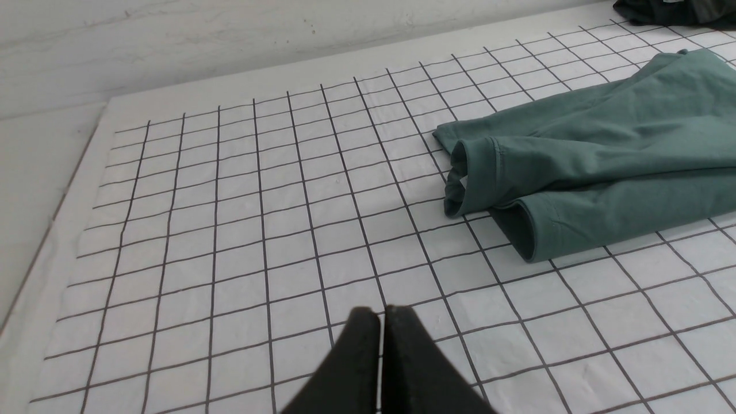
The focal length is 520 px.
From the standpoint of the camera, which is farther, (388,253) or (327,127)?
(327,127)

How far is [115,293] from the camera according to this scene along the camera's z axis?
480 mm

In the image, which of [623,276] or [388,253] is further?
[388,253]

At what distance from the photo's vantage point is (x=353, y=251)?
479 mm

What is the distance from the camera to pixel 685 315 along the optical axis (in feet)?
1.251

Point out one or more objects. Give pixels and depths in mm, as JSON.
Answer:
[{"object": "desk", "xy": [230, 230], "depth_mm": 525}]

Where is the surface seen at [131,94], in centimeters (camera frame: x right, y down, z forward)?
(-36.1, -18.1, 79.2)

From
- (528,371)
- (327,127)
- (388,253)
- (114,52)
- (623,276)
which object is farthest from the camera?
(114,52)

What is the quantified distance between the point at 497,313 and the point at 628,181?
0.157 meters

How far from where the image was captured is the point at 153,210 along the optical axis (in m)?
0.567

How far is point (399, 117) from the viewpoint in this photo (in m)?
0.641

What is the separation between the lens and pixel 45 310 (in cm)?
47.5

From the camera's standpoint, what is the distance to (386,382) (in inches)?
4.18

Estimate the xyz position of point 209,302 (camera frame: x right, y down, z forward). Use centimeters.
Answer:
(-14.1, 7.8, 45.6)

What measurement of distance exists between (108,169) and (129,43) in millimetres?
240

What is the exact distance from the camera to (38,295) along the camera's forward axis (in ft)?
1.615

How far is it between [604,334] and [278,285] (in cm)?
26.5

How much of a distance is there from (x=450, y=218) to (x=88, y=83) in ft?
2.076
